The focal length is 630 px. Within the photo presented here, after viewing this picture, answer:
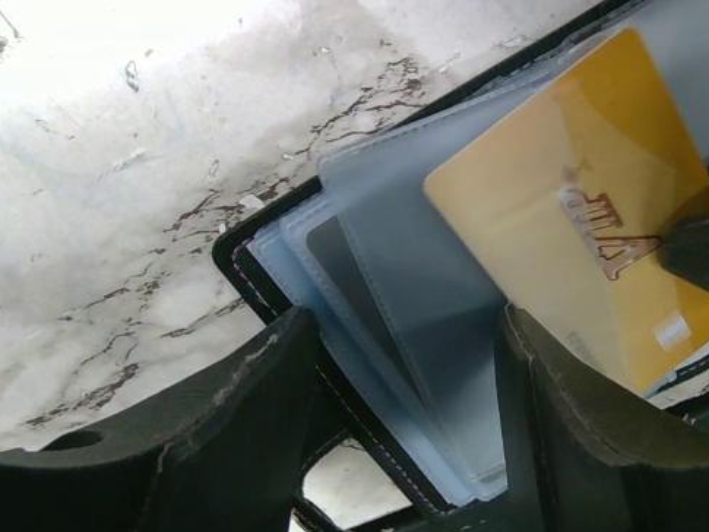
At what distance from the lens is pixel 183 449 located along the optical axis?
0.073 metres

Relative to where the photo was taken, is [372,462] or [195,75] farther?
[372,462]

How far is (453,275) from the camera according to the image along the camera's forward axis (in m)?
0.148

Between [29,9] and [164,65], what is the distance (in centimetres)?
2.6

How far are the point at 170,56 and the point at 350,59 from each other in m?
0.036

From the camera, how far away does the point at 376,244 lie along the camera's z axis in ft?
0.478

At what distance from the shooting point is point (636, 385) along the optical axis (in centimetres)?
15.5

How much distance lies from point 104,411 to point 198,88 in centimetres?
8.3

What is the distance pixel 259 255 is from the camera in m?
0.148

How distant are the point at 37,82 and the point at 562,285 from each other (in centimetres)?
11.9

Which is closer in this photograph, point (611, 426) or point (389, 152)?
point (611, 426)

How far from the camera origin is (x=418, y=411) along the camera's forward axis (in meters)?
0.165

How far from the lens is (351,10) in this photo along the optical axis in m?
0.130

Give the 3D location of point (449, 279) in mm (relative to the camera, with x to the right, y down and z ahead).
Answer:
(23, 3, 148)

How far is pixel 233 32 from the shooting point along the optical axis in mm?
131

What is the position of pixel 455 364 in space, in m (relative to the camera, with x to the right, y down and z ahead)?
(0.026, 0.025, 0.158)

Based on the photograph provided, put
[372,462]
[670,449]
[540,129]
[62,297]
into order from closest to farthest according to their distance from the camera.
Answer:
[670,449]
[540,129]
[62,297]
[372,462]

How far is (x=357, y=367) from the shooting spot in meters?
0.160

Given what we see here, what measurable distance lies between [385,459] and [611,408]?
10.1cm

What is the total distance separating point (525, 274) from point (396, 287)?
0.030m

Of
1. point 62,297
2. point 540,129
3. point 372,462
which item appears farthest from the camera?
point 372,462

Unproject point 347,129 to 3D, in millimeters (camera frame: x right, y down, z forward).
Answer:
(-1, -30, 140)

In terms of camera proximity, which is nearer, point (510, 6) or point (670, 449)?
point (670, 449)
